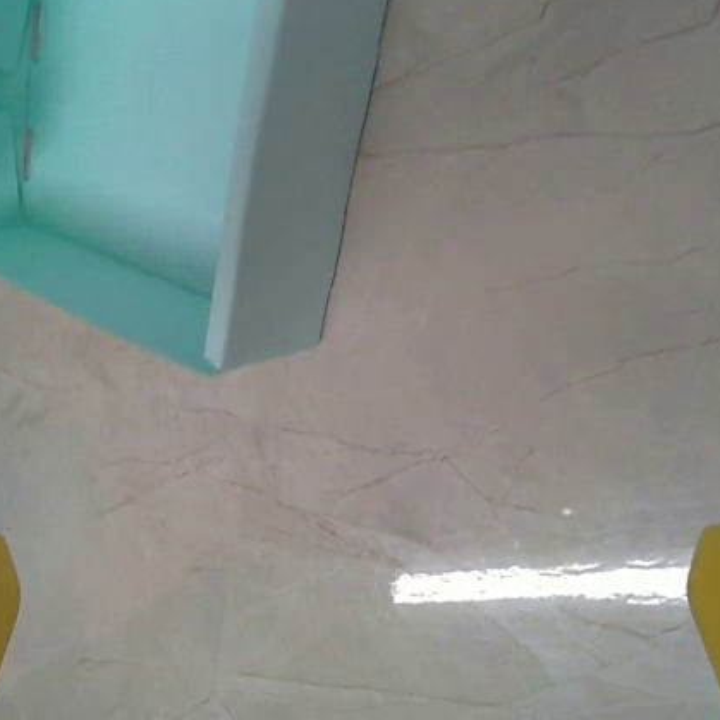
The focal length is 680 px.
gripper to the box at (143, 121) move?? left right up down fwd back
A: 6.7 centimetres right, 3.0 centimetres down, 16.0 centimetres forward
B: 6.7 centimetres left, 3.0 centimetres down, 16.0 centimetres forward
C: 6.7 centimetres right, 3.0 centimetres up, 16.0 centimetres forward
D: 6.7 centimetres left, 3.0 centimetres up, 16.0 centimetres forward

D

